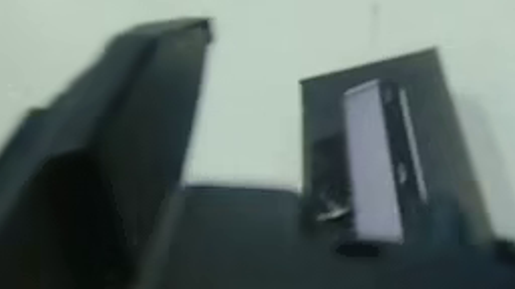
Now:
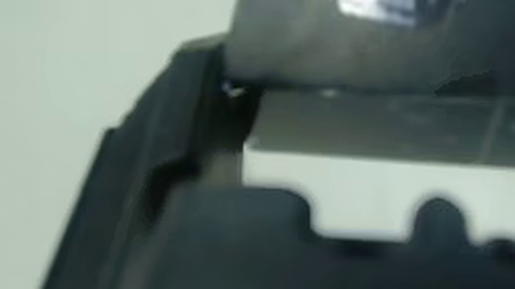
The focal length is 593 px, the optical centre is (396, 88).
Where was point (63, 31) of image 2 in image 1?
out of view
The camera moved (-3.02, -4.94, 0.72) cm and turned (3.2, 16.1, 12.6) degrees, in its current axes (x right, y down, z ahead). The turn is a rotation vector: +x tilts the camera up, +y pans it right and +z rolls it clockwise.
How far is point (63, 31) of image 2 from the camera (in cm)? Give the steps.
Same point in image 1: out of view, so can't triangulate
Estimated depth ≈ 38.4 cm
